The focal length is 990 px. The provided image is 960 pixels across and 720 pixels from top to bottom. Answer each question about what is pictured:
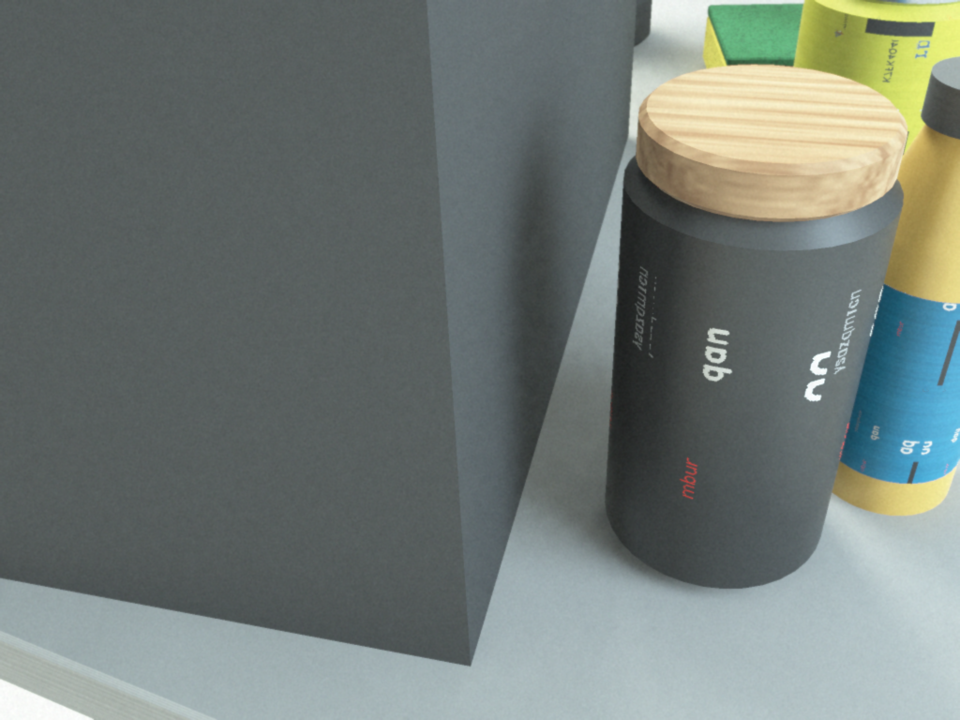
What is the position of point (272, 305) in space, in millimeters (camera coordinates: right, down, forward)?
(-48, -13, 228)

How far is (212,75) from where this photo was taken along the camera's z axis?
19.7cm

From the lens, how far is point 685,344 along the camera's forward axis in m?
0.26

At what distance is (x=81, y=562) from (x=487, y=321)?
0.509 ft

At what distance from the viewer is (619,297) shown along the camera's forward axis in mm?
281

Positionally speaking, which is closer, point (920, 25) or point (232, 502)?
point (232, 502)

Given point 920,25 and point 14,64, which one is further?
point 920,25

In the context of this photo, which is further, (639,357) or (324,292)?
(639,357)

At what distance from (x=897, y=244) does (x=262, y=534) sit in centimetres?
19.9

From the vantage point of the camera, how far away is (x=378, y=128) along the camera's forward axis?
19.5 centimetres

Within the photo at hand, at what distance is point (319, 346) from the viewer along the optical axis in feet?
0.76

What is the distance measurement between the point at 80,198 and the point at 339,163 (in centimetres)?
6.5

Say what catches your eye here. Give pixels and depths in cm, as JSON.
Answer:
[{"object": "jar", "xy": [744, 313], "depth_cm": 24.5}]

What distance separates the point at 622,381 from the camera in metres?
0.29

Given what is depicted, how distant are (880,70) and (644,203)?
0.894ft

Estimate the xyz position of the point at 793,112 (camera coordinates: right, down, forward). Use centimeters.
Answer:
(7.9, -6.2, 24.8)

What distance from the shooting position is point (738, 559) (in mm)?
298

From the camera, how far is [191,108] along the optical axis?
0.664ft
